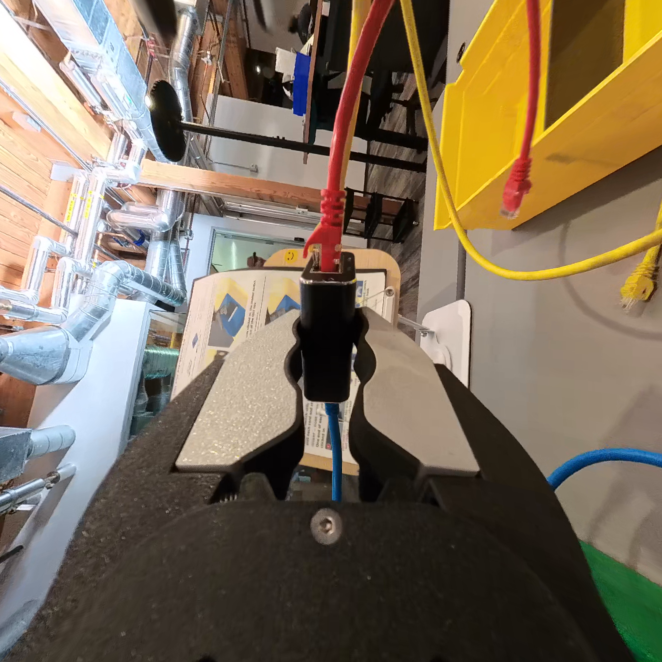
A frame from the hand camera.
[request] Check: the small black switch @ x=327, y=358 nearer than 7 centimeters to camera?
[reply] No
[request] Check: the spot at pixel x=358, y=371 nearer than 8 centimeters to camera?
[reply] No
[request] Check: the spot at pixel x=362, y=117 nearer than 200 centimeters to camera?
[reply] No
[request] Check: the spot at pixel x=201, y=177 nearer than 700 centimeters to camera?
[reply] Yes
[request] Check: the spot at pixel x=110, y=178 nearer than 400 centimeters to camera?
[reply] Yes
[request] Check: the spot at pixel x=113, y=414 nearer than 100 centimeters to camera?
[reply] No
